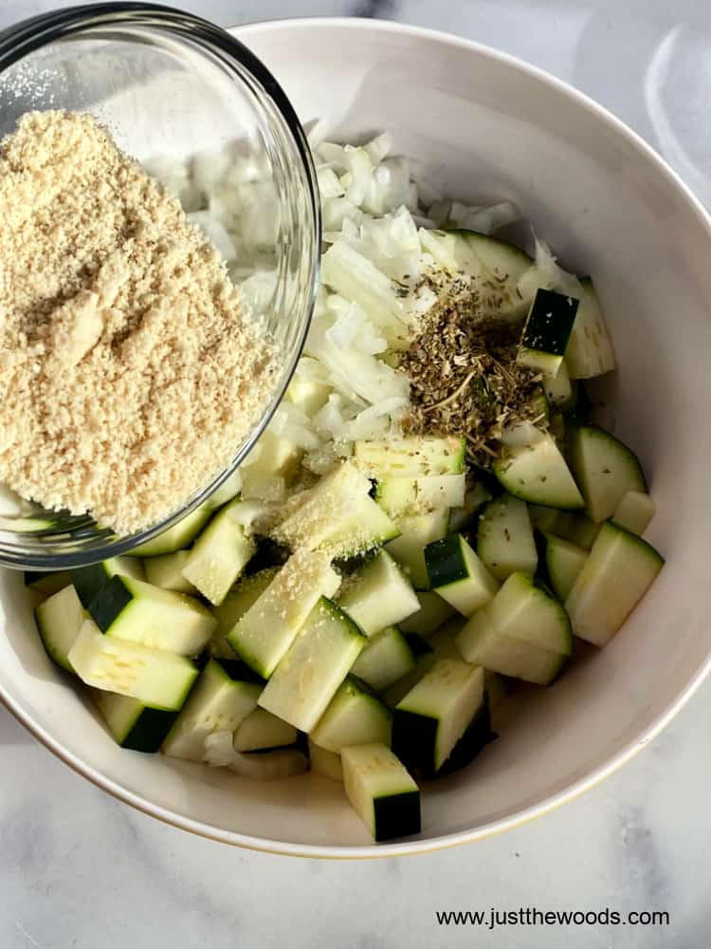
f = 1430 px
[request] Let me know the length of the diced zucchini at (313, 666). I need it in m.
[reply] 0.035 m
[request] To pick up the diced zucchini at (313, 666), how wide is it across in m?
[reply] 0.018 m
